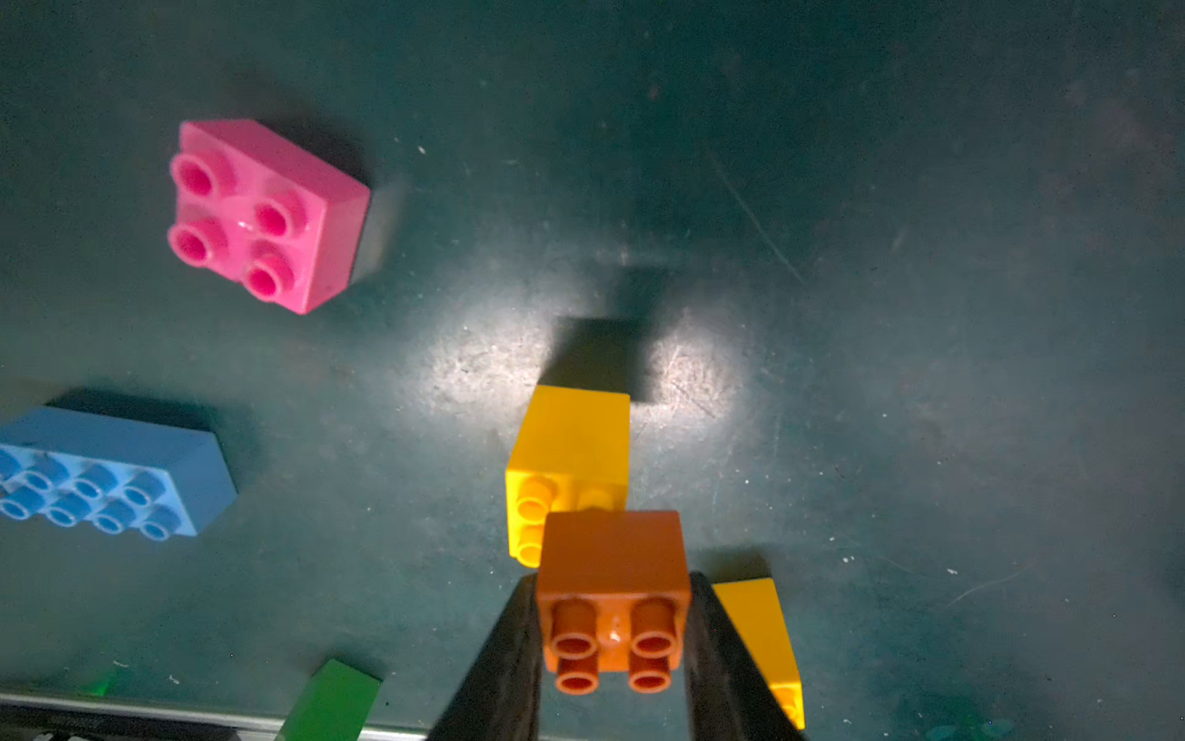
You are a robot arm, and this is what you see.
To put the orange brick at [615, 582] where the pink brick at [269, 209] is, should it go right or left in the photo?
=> left
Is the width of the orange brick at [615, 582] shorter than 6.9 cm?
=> Yes.
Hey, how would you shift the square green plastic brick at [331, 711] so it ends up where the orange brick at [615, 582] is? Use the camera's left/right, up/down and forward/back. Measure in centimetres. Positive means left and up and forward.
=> [-14.5, +12.9, -13.5]
